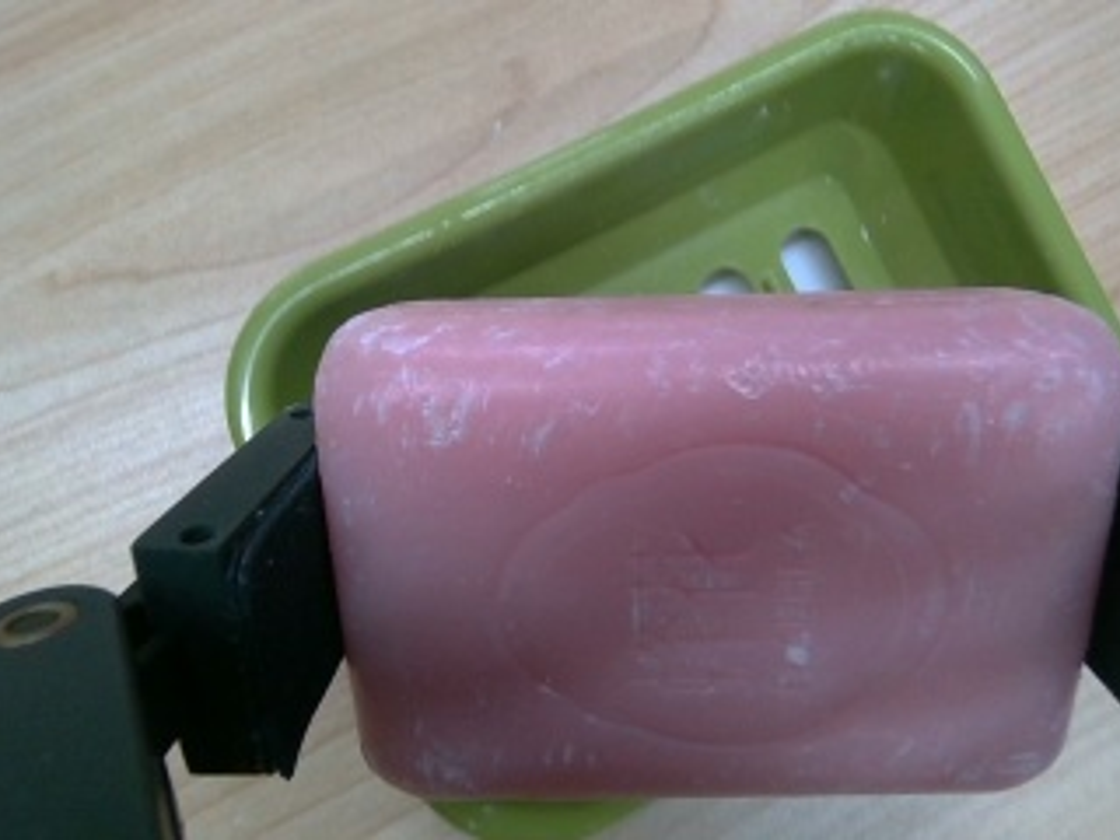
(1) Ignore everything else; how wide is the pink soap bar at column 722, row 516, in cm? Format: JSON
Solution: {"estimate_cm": 5.2}
